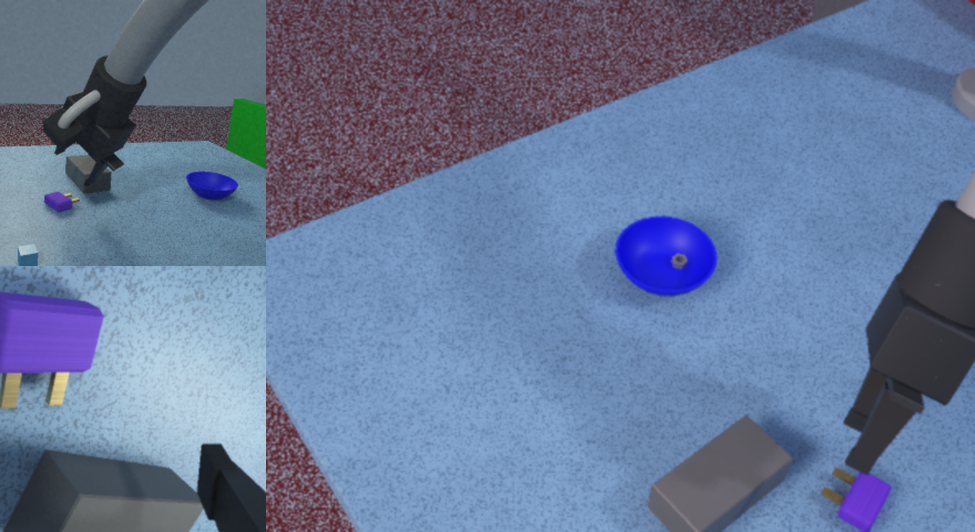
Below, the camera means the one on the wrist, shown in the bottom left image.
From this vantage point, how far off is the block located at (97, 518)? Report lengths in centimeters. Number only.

18.5

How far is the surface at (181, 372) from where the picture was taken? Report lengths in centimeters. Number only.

22.9

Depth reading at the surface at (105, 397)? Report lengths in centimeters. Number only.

20.2

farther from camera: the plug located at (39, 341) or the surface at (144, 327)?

surface at (144, 327)

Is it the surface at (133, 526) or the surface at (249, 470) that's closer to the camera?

surface at (133, 526)

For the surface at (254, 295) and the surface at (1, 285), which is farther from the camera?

surface at (254, 295)

